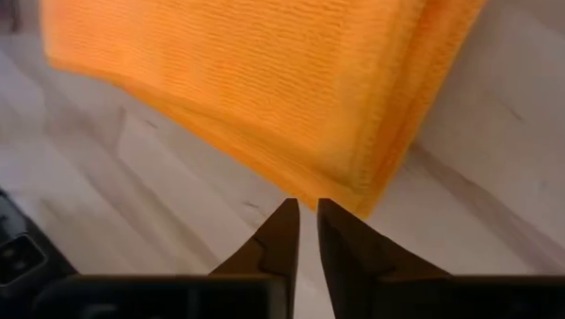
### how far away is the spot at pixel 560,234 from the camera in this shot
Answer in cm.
Around 9.7 cm.

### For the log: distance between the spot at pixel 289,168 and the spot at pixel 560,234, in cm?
Around 9.5 cm.

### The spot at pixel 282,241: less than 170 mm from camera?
Yep.

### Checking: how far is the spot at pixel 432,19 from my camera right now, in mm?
Around 88 mm.

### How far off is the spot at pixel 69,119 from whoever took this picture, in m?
Around 0.220 m.

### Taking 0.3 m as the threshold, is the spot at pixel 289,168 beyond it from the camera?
Nope.

